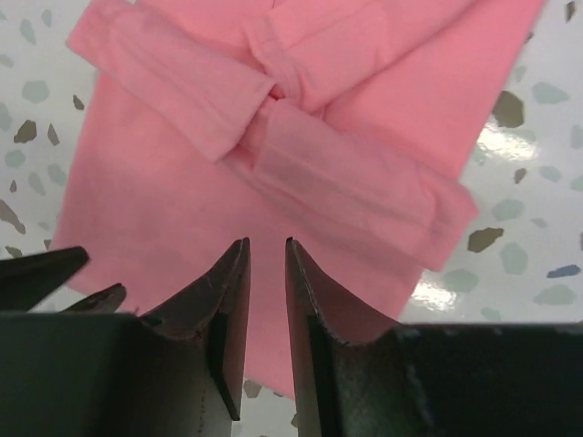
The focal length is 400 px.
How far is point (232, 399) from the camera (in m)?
0.076
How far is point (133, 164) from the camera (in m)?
0.245
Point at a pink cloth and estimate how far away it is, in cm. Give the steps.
Pixel: (305, 98)
Edge pixels: (72, 49), (463, 188)
Apparent size = √((463 - 72)² + (188 - 49)²) = 415 px
Real size ≈ 20.7 cm
Distance from the camera = focal length × real size / apparent size = 400 × 20.7 / 415 = 20.0 cm
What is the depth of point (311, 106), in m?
0.203
